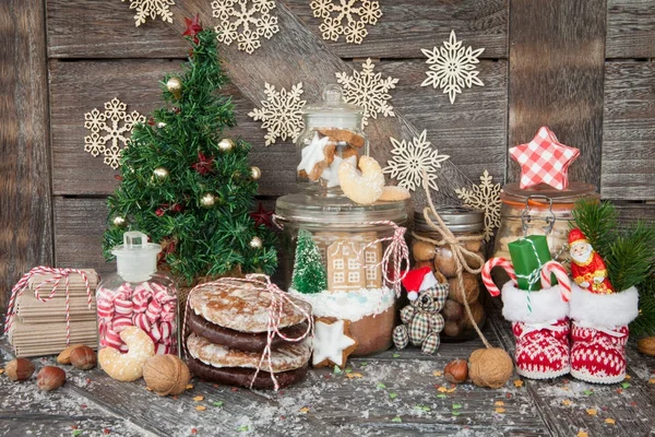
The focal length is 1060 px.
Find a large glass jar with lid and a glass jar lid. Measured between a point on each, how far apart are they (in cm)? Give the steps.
Large glass jar with lid: pixel (341, 261), depth ≈ 96.3 cm
Glass jar lid: pixel (337, 210), depth ≈ 96.2 cm
Offset in the image plane ≈ 4.7 cm
Depth offset = 96.3 - 96.2 = 0.1 cm
Straight-line distance = √(offset in the image plane² + depth offset²) = √(4.7² + 0.1²) = 4.7 cm
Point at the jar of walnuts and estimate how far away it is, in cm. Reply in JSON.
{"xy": [449, 267], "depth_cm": 101.1}
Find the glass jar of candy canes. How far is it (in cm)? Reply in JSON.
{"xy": [138, 297], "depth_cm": 93.6}
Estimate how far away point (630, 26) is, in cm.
107.8
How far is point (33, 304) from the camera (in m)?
0.970
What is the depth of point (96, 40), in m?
1.114
